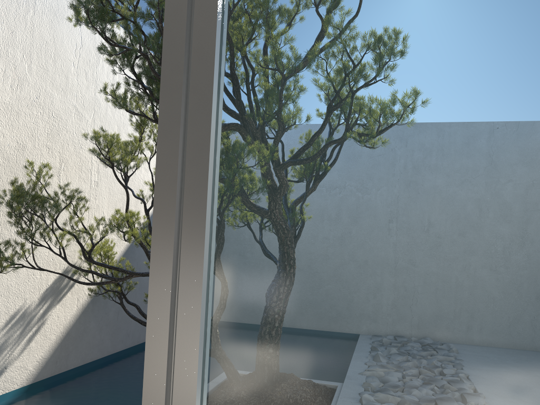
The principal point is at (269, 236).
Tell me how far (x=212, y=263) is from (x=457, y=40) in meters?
0.23

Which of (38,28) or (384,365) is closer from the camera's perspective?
(384,365)

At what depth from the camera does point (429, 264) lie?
31cm

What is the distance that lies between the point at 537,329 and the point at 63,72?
12.8 ft

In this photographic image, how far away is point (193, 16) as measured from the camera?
341 millimetres

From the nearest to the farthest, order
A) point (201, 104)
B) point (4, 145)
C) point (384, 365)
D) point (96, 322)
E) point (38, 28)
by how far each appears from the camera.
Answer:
1. point (384, 365)
2. point (201, 104)
3. point (4, 145)
4. point (38, 28)
5. point (96, 322)

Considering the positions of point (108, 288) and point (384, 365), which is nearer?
point (384, 365)

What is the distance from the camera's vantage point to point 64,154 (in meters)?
3.59

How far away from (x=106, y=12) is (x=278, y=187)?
2.41 m

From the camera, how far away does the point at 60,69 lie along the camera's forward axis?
138 inches

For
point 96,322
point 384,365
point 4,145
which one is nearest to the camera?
point 384,365

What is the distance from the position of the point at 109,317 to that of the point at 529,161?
14.4 feet

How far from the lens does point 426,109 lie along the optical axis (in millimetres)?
310

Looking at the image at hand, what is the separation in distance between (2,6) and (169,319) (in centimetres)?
345

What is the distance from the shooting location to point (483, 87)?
0.30 metres

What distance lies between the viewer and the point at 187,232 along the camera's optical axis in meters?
0.34

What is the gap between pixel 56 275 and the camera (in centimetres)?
357

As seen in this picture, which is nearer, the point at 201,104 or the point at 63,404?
the point at 201,104

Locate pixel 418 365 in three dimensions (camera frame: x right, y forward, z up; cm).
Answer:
(10, 31, -8)

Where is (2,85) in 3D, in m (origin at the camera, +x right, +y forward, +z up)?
(-1.72, 2.99, 0.97)

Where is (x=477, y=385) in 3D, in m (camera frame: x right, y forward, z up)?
(0.13, 0.30, -0.09)

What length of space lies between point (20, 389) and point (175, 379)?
351cm

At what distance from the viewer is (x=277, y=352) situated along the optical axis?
1.08ft
